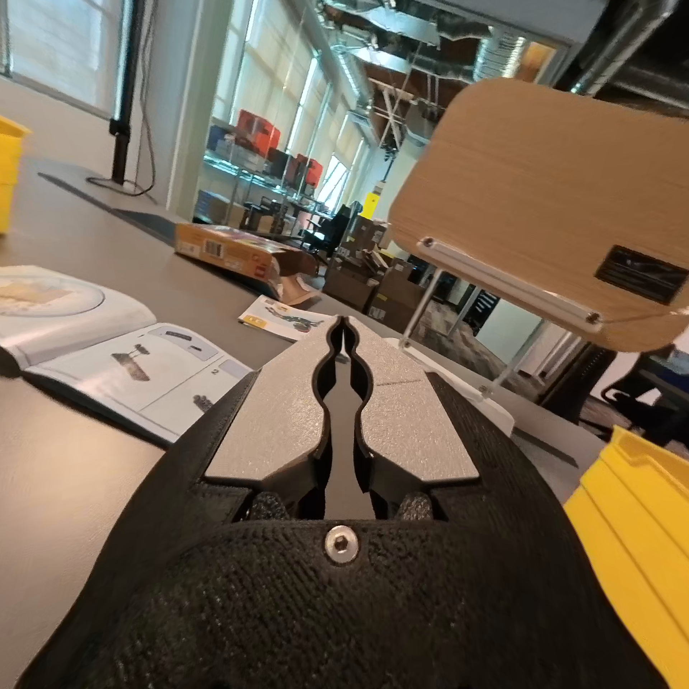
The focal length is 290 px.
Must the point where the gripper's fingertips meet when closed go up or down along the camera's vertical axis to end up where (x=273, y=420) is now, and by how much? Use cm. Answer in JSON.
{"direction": "down", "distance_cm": 3.4}

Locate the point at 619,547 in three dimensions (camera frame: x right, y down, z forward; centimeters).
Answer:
(17.3, 12.7, 18.2)

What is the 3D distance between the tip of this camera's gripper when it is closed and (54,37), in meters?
3.593

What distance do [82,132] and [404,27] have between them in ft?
10.294

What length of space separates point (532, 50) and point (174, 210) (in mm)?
4015

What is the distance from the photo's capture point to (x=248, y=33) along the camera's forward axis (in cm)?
337.8

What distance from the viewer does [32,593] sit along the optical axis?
4.04 inches

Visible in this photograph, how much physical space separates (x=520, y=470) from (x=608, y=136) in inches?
17.17

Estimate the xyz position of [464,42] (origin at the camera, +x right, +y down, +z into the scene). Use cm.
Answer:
(133.1, -336.3, 321.6)

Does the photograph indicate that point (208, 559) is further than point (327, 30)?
No

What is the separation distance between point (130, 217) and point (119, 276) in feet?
0.879

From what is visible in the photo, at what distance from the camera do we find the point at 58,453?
144mm

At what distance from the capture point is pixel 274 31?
12.092ft

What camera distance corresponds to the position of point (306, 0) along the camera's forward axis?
3.622 m

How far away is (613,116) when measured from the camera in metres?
0.316

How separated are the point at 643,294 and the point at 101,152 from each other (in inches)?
149.93

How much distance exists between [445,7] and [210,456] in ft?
10.759

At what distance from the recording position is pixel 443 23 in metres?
2.657

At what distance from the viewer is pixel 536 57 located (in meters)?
2.881

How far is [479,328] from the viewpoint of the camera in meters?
4.800

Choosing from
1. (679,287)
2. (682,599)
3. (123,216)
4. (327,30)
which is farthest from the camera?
(327,30)

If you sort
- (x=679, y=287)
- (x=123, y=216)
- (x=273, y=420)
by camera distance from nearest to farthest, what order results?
(x=273, y=420) → (x=679, y=287) → (x=123, y=216)

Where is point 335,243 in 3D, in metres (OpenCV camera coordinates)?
(-0.129, -1.415, 4.064)

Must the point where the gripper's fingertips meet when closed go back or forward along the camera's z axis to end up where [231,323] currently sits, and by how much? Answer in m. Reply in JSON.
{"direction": "forward", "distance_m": 0.172}

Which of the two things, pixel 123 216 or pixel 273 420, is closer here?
pixel 273 420

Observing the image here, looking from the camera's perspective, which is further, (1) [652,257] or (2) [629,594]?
(1) [652,257]

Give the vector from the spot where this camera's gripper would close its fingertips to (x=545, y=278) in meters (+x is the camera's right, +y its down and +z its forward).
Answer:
(0.226, -0.061, 0.172)
